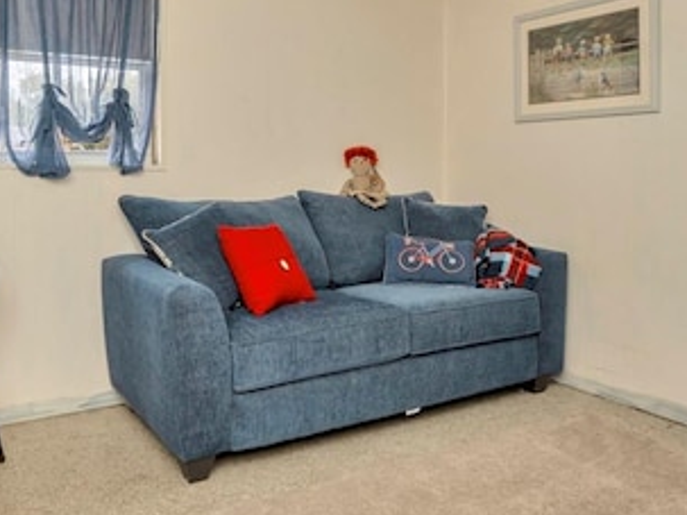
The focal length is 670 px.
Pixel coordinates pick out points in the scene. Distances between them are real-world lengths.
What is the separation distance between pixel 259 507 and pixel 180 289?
0.76 meters

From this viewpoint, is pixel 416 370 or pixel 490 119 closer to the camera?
pixel 416 370

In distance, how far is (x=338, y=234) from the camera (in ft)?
11.3

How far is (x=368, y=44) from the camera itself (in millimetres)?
3832

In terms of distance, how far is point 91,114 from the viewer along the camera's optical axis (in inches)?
115

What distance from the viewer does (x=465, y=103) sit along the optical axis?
4036 mm

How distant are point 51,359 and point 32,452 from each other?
47 centimetres

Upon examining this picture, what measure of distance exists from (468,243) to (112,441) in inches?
76.0

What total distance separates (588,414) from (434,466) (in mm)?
959

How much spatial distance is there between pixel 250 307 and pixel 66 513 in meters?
0.97

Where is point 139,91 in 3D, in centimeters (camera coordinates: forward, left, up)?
(307, 98, 79)

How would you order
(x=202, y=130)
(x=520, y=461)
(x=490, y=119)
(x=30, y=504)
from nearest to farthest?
(x=30, y=504) → (x=520, y=461) → (x=202, y=130) → (x=490, y=119)

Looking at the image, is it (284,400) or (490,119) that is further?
(490,119)

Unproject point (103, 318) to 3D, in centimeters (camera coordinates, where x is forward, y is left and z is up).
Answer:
(304, 111, -27)

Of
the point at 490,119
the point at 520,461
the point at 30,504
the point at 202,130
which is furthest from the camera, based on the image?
the point at 490,119

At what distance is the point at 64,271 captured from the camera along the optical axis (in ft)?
9.66

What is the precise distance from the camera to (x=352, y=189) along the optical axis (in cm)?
366

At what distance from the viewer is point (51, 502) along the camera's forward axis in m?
2.24

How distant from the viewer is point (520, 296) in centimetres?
324

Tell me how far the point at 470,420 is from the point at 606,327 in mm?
870

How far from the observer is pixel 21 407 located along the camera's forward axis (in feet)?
9.48

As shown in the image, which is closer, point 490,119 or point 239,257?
point 239,257

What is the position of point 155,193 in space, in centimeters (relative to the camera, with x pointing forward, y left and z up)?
(316, 91, 31)
